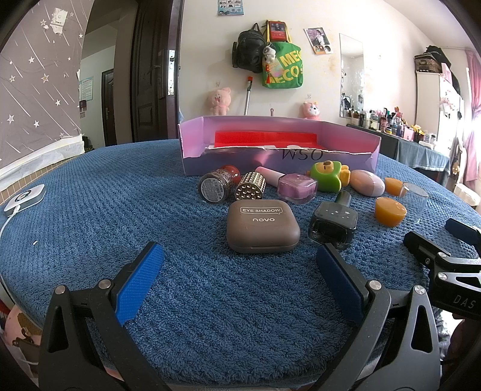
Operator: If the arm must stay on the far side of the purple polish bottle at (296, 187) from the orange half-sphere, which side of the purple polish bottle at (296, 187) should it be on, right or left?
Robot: left
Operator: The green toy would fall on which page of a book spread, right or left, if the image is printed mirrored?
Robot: left
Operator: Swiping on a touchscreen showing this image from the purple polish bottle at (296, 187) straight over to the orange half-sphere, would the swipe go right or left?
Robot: right
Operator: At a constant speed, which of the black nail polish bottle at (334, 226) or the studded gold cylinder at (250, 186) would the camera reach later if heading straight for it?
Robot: the studded gold cylinder
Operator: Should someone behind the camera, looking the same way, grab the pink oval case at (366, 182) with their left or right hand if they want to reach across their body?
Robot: left
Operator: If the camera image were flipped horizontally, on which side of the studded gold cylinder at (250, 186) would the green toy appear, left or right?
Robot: left
